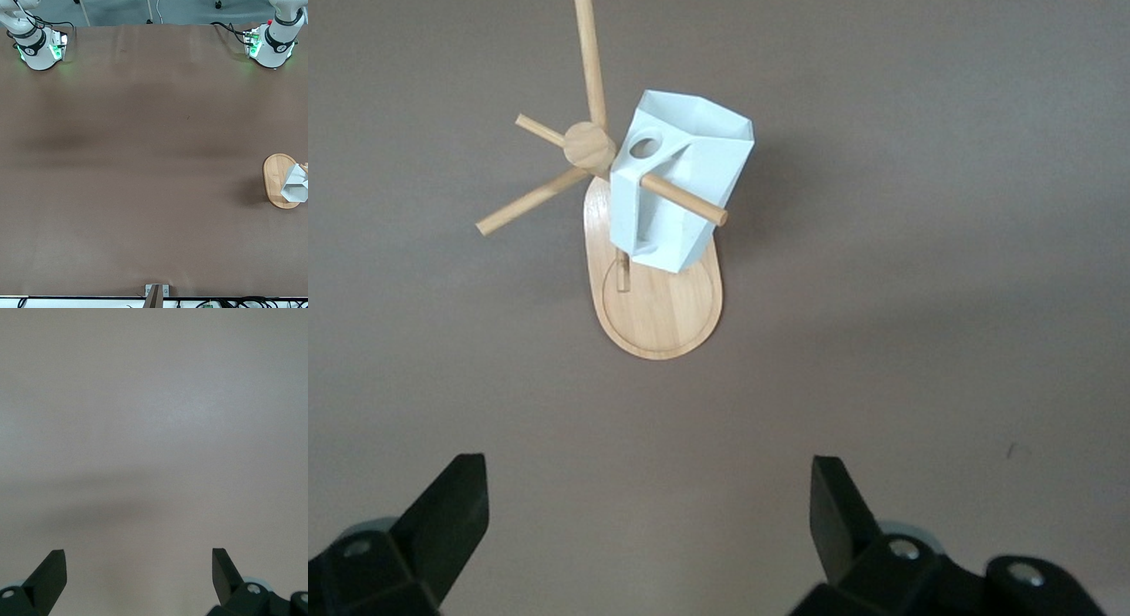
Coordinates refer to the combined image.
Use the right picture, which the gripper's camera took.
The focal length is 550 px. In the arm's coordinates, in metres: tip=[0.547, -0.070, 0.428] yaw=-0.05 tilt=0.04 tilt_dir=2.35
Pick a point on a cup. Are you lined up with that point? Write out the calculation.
Cup: at (700, 154)
Going straight down, the gripper lands at: (688, 314)
Error right in the picture ≈ 0.016 m
Error up in the picture ≈ 0.124 m
Picture right, in the arm's axes = (cos(yaw), sin(yaw)) = (cos(-0.05), sin(-0.05)) = (0.999, -0.050)
Picture up, in the arm's axes = (-sin(yaw), cos(yaw)) = (0.050, 0.999)
Move = error right × picture right + error up × picture up = 0.016 × (0.999, -0.050) + 0.124 × (0.050, 0.999) = (0.022, 0.123) m
Goal = tip + move = (0.547, -0.070) + (0.022, 0.123) = (0.569, 0.053) m
Length of the move = √(0.022² + 0.123²) = 0.125 m
Lined up (within 0.02 m)? 0.125 ≥ 0.02, so no
